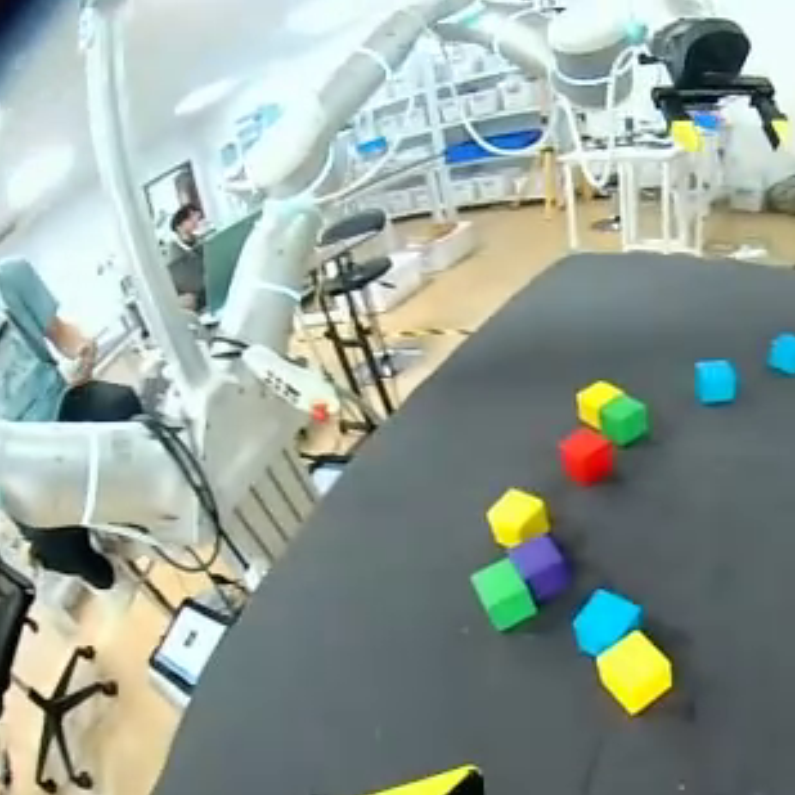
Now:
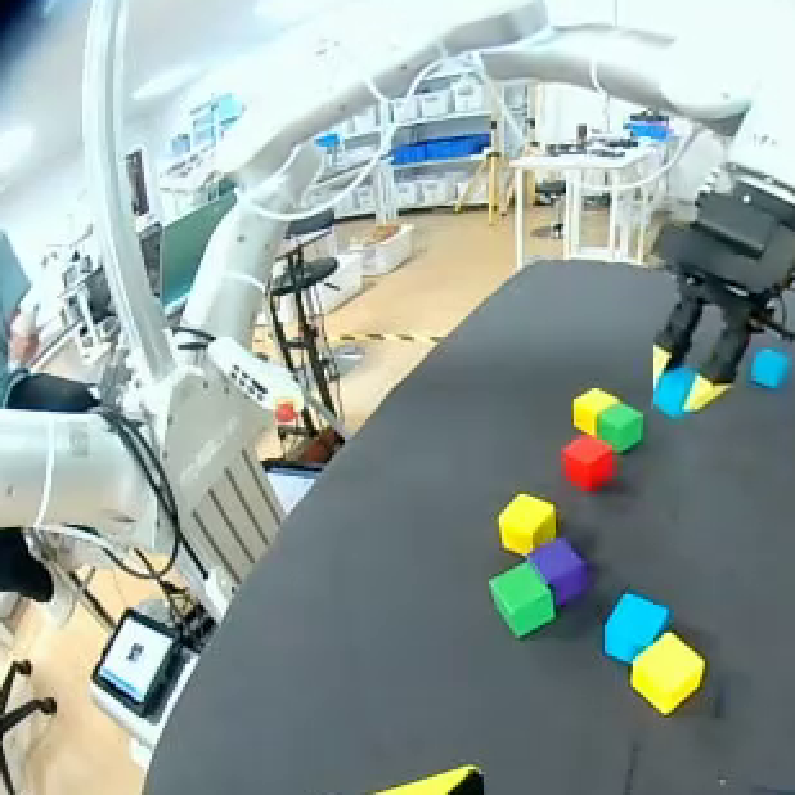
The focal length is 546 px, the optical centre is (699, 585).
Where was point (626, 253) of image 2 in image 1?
[684, 243]
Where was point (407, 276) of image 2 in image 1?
[465, 272]
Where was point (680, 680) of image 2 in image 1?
[647, 679]
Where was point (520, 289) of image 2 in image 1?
[546, 284]
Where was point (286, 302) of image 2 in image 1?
[340, 302]
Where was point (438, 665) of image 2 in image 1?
[425, 656]
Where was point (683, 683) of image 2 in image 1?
[650, 681]
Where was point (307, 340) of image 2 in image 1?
[360, 339]
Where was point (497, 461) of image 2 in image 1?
[501, 456]
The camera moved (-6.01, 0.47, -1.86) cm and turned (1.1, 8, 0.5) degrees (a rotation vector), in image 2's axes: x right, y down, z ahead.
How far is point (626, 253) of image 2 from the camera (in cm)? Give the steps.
In image 1: (684, 243)
Lens distortion: too large to triangulate
Depth ≈ 269.0 cm
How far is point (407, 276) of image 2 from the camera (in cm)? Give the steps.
In image 1: (465, 272)
Lens distortion: too large to triangulate
Depth ≈ 248.8 cm
